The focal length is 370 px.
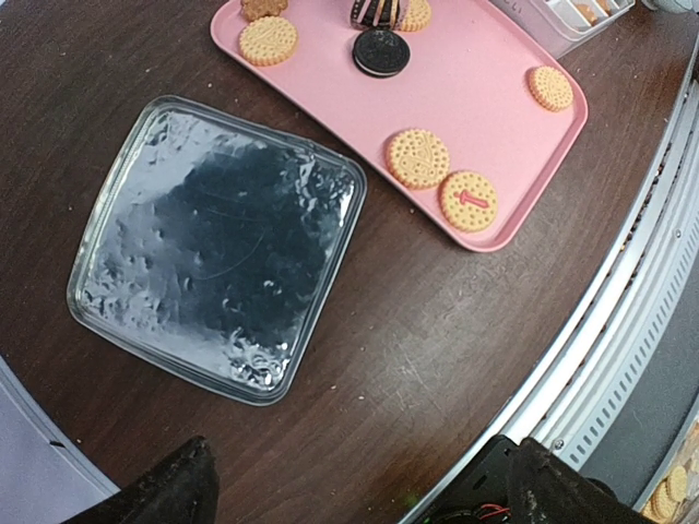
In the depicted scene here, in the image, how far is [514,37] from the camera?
0.942ft

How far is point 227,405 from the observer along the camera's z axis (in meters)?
0.244

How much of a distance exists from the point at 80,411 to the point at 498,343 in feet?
1.132

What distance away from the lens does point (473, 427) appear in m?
0.271

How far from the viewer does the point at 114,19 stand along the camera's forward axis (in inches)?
9.28

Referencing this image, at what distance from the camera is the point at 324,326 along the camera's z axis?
0.842ft

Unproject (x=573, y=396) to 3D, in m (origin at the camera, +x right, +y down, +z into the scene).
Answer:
(0.197, 0.113, 0.286)

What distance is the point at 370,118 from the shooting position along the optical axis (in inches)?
10.38

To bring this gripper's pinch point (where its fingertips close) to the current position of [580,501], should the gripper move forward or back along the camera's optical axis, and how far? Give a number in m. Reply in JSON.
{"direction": "back", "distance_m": 0.036}

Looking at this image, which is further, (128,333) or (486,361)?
(486,361)

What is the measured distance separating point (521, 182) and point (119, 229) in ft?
1.054

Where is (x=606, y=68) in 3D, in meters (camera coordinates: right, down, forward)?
(0.286, -0.237, 0.314)

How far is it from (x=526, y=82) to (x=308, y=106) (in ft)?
0.671

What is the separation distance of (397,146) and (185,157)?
157mm

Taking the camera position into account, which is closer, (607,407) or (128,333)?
(128,333)

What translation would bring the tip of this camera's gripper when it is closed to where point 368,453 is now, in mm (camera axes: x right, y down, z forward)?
(6, 84, 165)

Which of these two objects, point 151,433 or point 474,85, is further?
point 474,85

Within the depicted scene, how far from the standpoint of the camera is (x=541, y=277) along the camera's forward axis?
285 mm

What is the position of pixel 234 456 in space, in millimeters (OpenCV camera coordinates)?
(-94, 138, 242)

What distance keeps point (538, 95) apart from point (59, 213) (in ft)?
1.396

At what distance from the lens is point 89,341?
22.8 cm

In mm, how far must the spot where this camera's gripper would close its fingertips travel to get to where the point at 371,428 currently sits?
178

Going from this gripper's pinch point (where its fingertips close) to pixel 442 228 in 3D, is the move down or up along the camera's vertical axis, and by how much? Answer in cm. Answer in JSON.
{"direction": "up", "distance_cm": 8.5}

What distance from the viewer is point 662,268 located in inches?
12.18

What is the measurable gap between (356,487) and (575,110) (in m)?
0.392
